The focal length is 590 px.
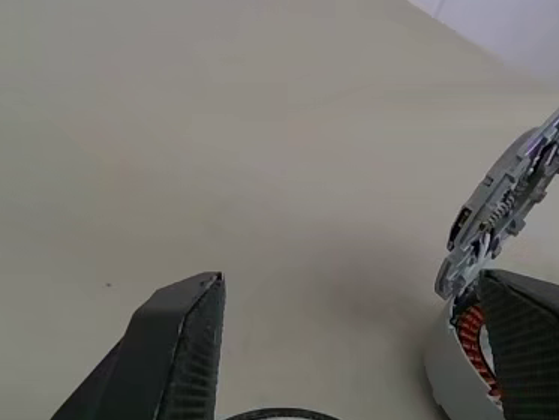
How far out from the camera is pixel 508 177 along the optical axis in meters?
0.191

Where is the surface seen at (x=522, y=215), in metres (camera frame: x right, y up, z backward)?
(0.099, -0.002, -0.238)

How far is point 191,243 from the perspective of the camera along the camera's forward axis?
25.9 cm

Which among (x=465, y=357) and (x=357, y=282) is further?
(x=357, y=282)

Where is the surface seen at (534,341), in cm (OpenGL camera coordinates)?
(3.6, -1.9, -8.2)

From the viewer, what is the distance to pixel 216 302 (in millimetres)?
100

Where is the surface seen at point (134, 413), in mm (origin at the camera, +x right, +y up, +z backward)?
(-16, -22, -63)

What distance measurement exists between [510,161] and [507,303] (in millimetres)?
119

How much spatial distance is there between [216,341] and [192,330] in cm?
2.2

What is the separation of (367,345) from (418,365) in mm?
23

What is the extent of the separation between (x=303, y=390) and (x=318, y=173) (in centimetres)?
16.0

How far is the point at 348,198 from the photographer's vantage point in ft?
1.101

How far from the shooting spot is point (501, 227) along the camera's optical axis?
0.226 m

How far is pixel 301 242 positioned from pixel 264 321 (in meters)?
0.060

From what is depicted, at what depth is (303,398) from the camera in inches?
8.33

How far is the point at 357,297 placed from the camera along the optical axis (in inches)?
10.48

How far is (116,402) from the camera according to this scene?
0.064 m

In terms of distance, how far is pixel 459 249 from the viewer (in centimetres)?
20.2
